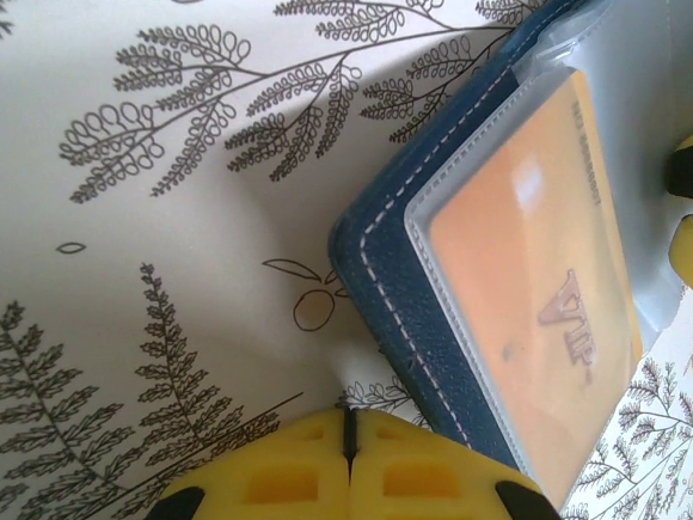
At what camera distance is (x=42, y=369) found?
2.50 inches

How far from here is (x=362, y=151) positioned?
0.086 metres

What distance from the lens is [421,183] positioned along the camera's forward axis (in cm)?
7.0

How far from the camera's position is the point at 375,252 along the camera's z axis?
0.216 feet

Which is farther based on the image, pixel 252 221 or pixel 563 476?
pixel 563 476

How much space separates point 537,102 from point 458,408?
0.057 metres

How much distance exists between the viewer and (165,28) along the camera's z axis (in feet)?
0.213

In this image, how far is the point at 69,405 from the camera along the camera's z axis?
2.61 inches

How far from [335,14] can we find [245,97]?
2.2 centimetres

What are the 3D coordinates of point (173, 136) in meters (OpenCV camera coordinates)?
(-0.025, -0.018, 0.068)

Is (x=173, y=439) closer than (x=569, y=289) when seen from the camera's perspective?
Yes

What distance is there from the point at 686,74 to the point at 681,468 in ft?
0.554

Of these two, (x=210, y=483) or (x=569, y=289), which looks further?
(x=569, y=289)

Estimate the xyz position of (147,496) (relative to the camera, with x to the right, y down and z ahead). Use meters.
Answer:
(-0.033, 0.039, 0.075)

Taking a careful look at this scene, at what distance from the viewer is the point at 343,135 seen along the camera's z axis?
83mm

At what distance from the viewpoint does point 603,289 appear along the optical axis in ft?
0.363

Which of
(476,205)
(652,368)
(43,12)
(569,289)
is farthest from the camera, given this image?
(652,368)

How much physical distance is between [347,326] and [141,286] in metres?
0.039

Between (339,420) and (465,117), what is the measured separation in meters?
0.057

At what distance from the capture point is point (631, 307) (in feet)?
0.408

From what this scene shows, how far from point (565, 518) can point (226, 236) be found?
5.95 inches

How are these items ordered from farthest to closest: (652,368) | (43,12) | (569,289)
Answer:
1. (652,368)
2. (569,289)
3. (43,12)

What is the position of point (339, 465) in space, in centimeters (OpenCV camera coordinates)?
(-0.1, 3.0, 6.8)
